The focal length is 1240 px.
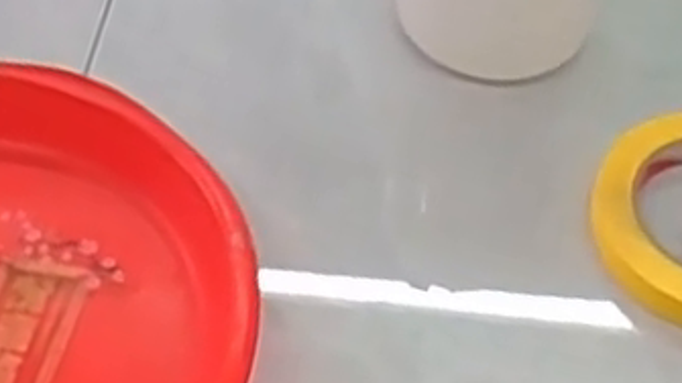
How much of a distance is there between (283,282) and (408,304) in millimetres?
50

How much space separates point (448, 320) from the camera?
0.486m

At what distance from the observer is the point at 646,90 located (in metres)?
0.584

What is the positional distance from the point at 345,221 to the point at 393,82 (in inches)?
3.35

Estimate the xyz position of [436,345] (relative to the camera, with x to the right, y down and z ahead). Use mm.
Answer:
(37, 60, 480)

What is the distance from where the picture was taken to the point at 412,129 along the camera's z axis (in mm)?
566

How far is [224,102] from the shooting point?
56.5cm

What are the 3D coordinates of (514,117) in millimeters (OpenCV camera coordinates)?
(81, -35, 575)

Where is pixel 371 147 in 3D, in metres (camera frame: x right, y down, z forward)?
(0.014, -0.020, 0.557)

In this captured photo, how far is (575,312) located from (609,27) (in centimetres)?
17.1

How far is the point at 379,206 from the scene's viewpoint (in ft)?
1.758

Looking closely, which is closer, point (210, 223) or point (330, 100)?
point (210, 223)

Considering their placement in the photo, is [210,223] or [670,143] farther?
[670,143]

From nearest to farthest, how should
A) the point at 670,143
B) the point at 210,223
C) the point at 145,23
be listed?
the point at 210,223, the point at 670,143, the point at 145,23

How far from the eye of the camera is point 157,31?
1.931ft

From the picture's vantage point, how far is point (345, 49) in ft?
1.930

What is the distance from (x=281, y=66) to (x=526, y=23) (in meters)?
0.116

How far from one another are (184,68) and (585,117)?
18.9cm

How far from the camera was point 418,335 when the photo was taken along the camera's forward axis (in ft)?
1.582

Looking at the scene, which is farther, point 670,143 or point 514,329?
point 670,143

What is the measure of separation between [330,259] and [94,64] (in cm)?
15.4

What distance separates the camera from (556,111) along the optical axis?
1.896 feet

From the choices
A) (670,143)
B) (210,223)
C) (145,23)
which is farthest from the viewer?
(145,23)
